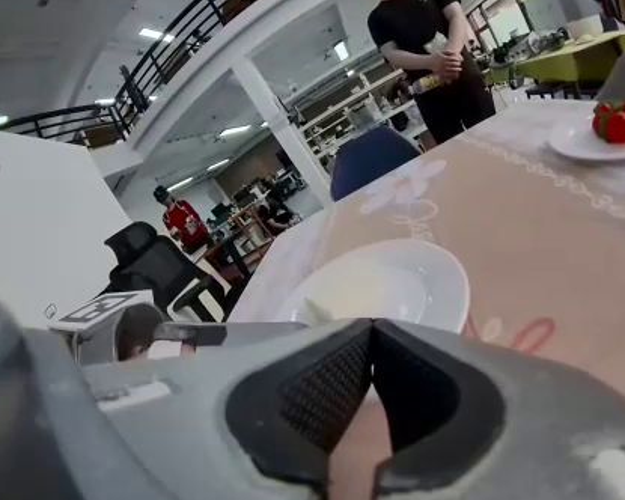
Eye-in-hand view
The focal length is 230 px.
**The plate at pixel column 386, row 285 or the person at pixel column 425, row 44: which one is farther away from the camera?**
person

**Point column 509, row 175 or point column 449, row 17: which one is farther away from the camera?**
point column 449, row 17

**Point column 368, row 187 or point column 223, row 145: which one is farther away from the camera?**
point column 223, row 145

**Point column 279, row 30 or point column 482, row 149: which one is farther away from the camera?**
point column 279, row 30

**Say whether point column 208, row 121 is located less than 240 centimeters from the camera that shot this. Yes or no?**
no

